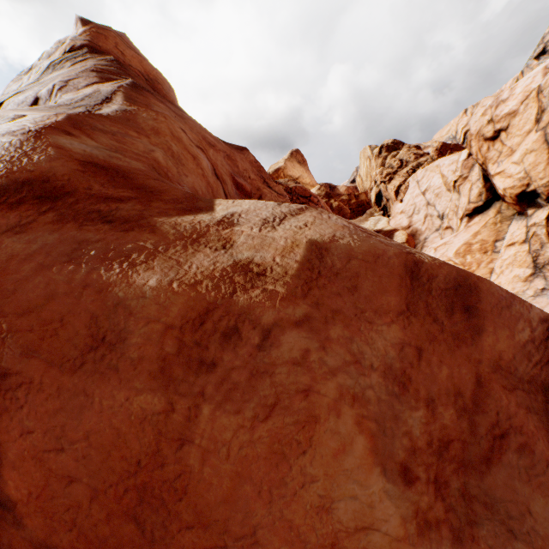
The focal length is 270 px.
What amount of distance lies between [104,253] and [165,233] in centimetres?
53

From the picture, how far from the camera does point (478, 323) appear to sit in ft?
8.67

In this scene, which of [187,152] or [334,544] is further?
[187,152]

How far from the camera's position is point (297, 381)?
1.91 metres

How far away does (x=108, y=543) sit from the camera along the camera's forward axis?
189 cm

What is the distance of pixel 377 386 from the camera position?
6.57 ft

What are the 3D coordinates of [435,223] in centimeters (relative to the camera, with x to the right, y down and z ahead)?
(2128, -675, 3631)

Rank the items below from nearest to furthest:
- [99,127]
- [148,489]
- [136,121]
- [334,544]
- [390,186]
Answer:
[334,544]
[148,489]
[99,127]
[136,121]
[390,186]

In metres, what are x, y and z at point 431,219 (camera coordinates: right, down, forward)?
(21.16, -7.48, 37.09)

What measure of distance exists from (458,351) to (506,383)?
61 centimetres

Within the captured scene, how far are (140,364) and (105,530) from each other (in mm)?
1141

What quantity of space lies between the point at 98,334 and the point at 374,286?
7.37 feet

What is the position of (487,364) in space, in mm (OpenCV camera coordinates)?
(2029, 862, 2613)

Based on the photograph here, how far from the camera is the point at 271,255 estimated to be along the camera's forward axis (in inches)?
97.7

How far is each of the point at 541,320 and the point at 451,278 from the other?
120 cm

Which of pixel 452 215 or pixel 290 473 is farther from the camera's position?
pixel 452 215

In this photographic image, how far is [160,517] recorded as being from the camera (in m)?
1.82

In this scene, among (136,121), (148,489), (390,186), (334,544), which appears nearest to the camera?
(334,544)

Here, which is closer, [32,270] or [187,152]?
[32,270]

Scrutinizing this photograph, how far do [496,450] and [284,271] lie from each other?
2336 mm

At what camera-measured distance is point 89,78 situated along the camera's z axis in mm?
8367

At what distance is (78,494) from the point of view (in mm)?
1896

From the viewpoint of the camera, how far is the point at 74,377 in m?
1.88
